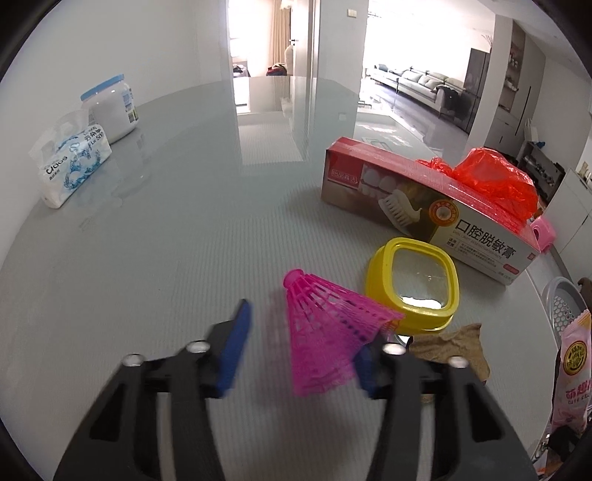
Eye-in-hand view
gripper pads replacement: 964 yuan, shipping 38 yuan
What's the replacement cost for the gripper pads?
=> Replacing the gripper pads costs 964 yuan.
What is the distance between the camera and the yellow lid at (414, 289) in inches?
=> 5.6 inches.
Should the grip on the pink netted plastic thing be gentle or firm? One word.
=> Gentle
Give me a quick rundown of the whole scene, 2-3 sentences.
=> A two-fingered gripper is working over a shiny grey table with several small items on it, including a long box, a yellow-rimmed container and a pink plastic shuttlecock. A white jar and a soft pack sit near the far left edge. Behind the table there's a bright living area with a sofa.
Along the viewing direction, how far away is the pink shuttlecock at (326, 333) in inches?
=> 3.7 inches.
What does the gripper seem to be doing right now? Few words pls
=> Grasping a pink shuttlecock
